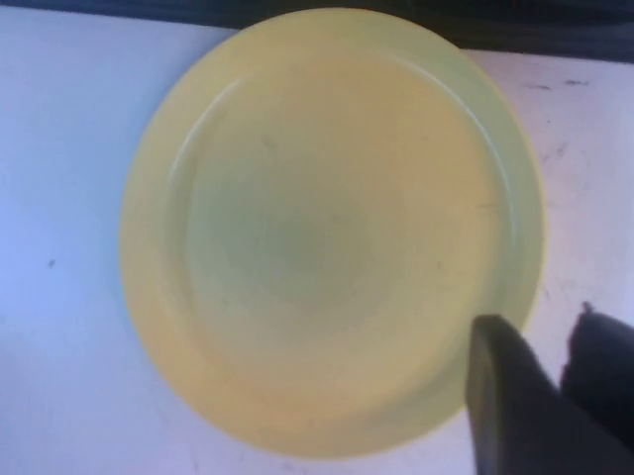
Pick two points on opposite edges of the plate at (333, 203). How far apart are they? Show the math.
Actual span ≈ 19.4 cm
Opposite edges: (195, 410), (461, 54)
Span in the image = sqrt((461 - 195)^2 + (410 - 54)^2) = 444 px
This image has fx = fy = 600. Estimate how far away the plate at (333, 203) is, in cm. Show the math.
Depth = focal length * actual span / span in the image = 600 * 19.4 / 444 = 26.2 cm
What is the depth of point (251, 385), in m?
0.28
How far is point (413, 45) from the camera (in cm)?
24.6
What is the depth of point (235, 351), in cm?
28.2
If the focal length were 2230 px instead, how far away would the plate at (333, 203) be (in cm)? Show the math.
Depth = focal length * actual span / span in the image = 2230 * 19.4 / 444 = 97.4 cm
